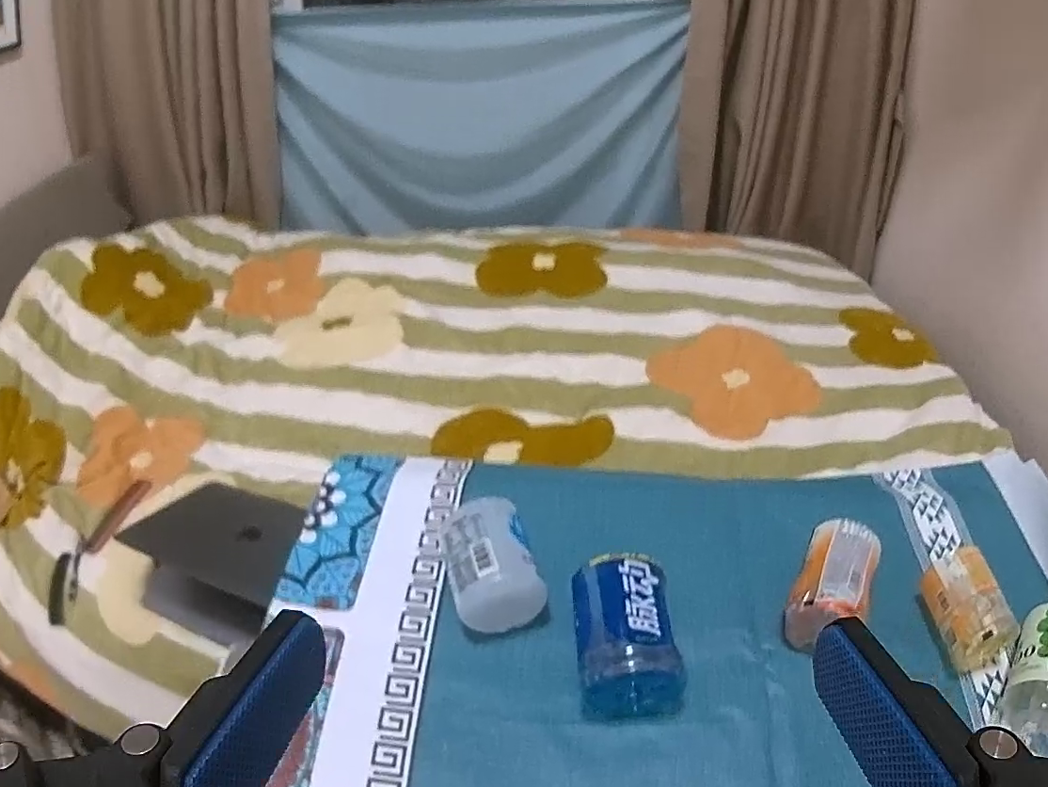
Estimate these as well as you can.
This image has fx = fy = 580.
> If this photo were rotated 90 degrees clockwise, would the white bottle at 500,595 be above or below the laptop?
Below
> If the photo were flipped vertically, which side would the laptop be on, left or right?
Left
